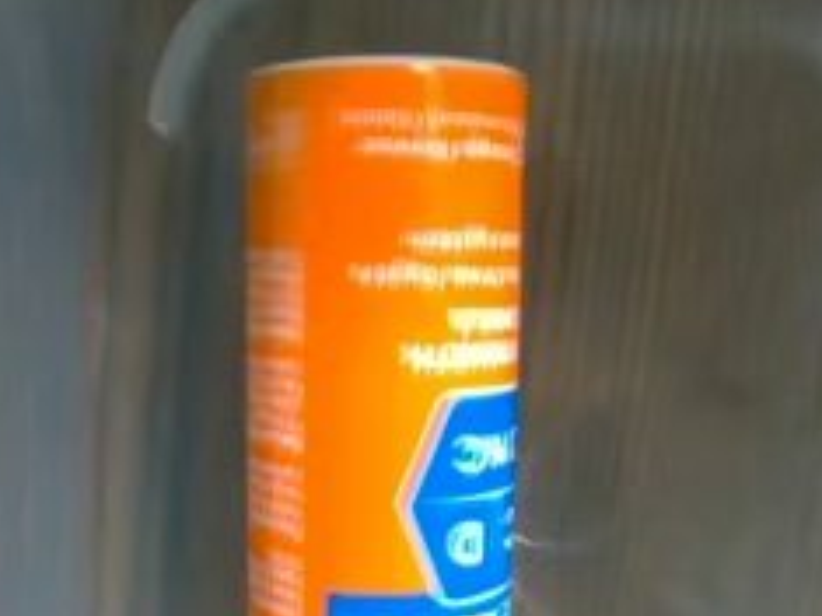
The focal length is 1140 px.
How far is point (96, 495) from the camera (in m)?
0.152
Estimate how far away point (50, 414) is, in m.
0.150
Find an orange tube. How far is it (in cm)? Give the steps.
Position in the image: (341, 481)
Endpoints: (248, 562), (507, 570)
Size in pixels = √((507 − 248)² + (570 − 562)²) = 259 px
True size ≈ 2.7 cm
Depth = focal length × true size ÷ size in pixels = 1140 × 2.7 ÷ 259 = 11.9 cm
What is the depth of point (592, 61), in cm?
13.2
